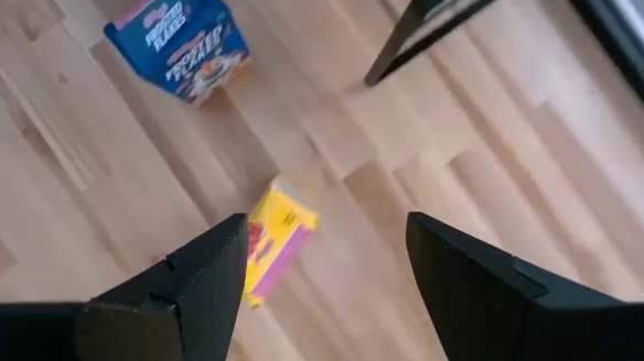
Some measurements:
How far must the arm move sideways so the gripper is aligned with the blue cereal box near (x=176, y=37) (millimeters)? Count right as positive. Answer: -88
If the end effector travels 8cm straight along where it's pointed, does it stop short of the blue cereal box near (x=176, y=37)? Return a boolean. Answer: True
